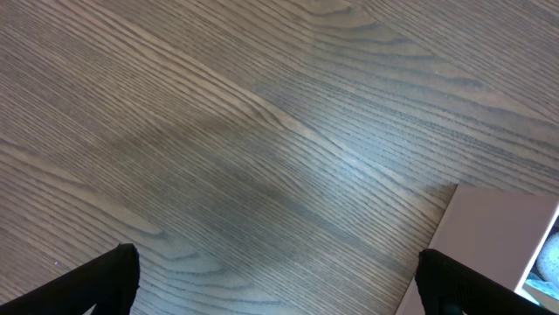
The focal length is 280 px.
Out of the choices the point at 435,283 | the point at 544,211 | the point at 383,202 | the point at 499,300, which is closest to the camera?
the point at 499,300

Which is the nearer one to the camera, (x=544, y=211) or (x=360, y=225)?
(x=544, y=211)

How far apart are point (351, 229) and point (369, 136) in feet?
0.302

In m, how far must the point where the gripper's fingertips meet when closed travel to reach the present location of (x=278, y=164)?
0.184

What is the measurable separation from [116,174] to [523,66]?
1.359ft

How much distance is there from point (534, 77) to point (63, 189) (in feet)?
1.568

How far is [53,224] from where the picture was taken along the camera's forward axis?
0.281 m

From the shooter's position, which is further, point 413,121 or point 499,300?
point 413,121

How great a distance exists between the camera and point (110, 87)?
280mm

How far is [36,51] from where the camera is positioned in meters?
0.282

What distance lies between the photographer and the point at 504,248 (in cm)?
20.4

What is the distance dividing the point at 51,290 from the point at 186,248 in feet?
0.747

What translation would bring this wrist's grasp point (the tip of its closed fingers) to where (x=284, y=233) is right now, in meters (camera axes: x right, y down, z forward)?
(0.004, 0.038, 0.182)

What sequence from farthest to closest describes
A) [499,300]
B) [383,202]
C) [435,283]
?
1. [383,202]
2. [435,283]
3. [499,300]

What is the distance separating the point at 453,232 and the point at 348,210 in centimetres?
9.8

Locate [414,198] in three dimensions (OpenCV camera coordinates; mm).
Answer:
(130, 38, 276)

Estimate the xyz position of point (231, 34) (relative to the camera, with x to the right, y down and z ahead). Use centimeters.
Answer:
(-4.9, -12.3, 27.9)

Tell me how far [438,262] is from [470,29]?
285 mm

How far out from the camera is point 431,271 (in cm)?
8.7

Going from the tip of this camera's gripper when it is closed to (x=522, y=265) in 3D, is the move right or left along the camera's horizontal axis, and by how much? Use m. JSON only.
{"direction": "right", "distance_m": 0.161}

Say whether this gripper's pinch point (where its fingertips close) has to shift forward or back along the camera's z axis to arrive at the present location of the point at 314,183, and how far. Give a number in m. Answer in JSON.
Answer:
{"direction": "forward", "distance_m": 0.182}

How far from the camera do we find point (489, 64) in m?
0.275

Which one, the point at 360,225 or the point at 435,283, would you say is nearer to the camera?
the point at 435,283

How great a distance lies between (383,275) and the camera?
276 mm

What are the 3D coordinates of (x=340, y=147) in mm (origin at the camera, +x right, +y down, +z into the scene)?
(58, -11, 277)

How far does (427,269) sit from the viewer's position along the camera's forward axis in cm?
8.9

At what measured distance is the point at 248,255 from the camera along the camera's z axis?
278 millimetres
